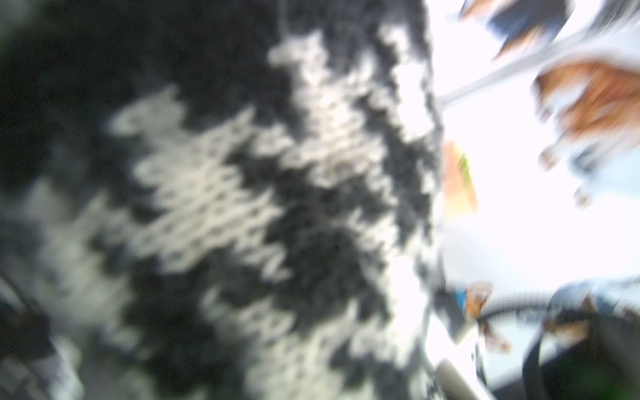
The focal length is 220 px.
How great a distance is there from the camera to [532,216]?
520 mm

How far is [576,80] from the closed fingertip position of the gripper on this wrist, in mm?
742

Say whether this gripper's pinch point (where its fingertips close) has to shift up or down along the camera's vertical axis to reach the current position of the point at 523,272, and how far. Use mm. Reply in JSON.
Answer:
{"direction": "down", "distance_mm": 119}

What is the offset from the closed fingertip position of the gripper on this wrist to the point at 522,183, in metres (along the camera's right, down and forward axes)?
(0.497, -0.078, 0.437)

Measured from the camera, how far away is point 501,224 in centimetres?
55.4

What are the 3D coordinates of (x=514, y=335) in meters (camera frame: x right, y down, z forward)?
(0.503, 0.328, 0.558)

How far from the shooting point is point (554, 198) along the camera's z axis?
1.636ft

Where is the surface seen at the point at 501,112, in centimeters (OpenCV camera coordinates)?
(47.0, -19.5, 55.9)

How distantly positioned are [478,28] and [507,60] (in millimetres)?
164

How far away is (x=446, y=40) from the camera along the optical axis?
46.1 cm

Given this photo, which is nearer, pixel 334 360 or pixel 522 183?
pixel 334 360

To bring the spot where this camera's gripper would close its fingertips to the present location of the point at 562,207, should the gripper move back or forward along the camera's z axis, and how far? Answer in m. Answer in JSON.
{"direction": "forward", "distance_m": 0.395}

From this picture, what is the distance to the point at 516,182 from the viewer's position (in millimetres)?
539

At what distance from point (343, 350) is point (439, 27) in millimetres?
557

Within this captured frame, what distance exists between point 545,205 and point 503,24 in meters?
0.377

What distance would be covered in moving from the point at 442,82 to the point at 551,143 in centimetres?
27.4

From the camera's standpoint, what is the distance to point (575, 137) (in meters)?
0.482

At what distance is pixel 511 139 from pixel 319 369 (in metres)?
0.716

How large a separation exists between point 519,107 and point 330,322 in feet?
2.396

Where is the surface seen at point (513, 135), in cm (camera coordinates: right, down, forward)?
(48.8, -13.8, 54.4)

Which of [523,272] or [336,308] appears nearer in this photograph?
[336,308]

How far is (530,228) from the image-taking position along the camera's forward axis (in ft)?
1.709

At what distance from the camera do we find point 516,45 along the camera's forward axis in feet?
1.649

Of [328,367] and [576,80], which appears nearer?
[328,367]

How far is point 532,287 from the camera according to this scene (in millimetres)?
516
